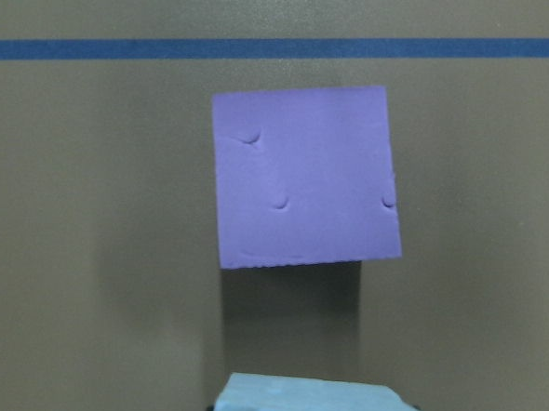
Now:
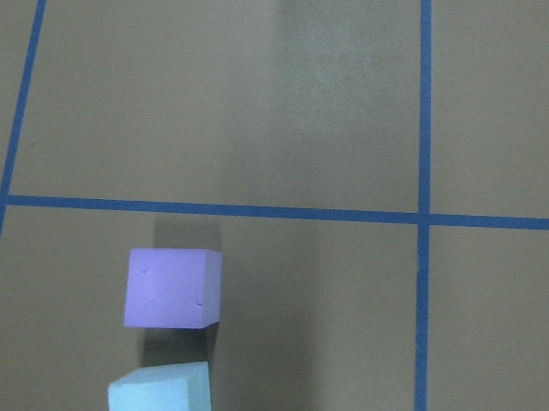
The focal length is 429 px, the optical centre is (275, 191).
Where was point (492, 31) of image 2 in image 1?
out of view
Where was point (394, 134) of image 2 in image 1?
out of view
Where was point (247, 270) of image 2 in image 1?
[404, 155]
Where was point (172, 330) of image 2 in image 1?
[274, 277]
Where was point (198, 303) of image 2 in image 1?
[386, 203]
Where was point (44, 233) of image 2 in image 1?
out of view
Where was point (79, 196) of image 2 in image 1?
[53, 37]
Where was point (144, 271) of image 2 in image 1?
[252, 142]
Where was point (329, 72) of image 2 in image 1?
out of view
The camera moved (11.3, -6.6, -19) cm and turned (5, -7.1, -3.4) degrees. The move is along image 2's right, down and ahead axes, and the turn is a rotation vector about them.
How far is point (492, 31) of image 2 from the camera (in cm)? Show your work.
In image 1: out of view, so can't triangulate
Depth ≈ 41.0 cm
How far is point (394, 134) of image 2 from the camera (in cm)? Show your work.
In image 1: out of view, so can't triangulate
Depth ≈ 40.0 cm
